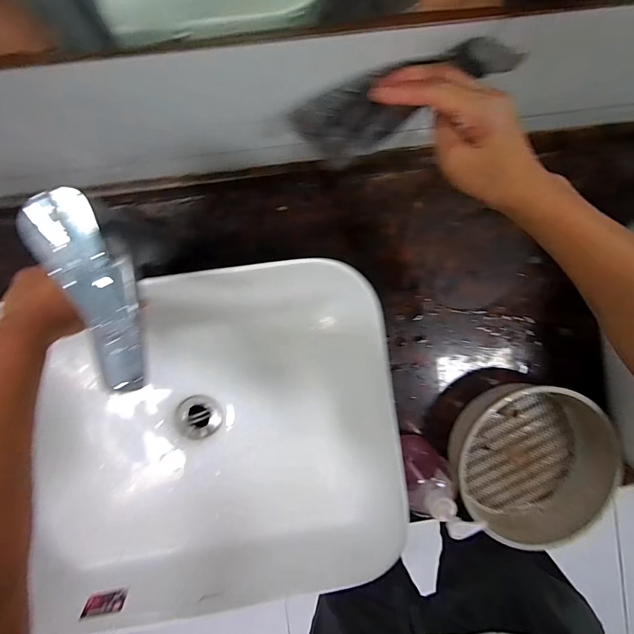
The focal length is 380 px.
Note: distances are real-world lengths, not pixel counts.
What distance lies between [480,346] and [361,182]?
311mm

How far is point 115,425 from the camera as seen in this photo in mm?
507

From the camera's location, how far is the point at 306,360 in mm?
514

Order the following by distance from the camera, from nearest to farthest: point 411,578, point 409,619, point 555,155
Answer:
point 409,619, point 555,155, point 411,578

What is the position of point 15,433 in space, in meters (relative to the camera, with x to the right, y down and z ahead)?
(-0.242, 0.093, 0.292)

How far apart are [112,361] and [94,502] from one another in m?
0.334

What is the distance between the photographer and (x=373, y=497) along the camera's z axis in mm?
492

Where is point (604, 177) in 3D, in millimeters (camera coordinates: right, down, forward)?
(452, -221, 614)

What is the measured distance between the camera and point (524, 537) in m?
0.561

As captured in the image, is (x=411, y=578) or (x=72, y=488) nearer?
(x=72, y=488)

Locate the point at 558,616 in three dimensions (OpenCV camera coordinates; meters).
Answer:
(0.305, 0.379, 0.504)

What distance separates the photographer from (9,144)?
0.484m

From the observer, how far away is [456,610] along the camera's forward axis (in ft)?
1.809

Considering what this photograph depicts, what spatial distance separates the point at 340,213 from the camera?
55.1 cm

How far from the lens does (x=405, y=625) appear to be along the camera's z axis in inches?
19.02

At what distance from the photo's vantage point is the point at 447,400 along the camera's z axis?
60.3 centimetres

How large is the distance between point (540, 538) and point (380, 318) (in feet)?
1.350

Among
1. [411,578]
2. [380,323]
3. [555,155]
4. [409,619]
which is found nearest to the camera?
[380,323]

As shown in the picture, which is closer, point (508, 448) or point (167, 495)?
point (167, 495)

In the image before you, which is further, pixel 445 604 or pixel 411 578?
pixel 411 578

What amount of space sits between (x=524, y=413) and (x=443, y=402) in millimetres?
128

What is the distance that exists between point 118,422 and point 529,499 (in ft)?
2.100

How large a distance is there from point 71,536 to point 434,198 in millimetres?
671
